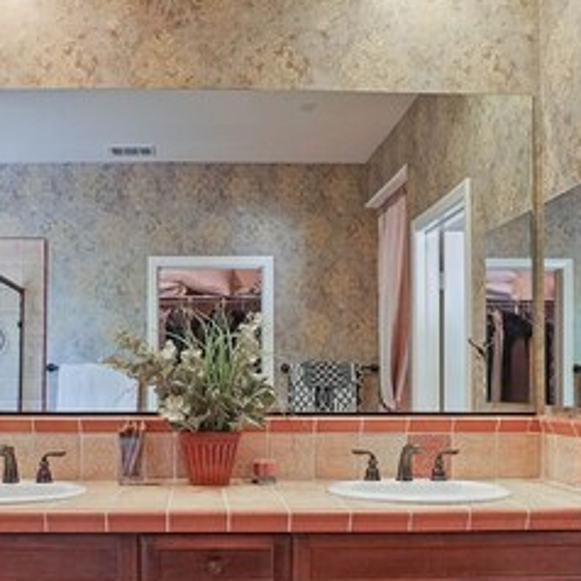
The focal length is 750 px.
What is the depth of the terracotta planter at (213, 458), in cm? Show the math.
Edge pixels: (179, 441), (240, 441)
Real size ~ 18.1 cm
Apparent size = 240 - 179 = 61 px
Depth = focal length * real size / apparent size = 750 * 18.1 / 61 = 222.5 cm
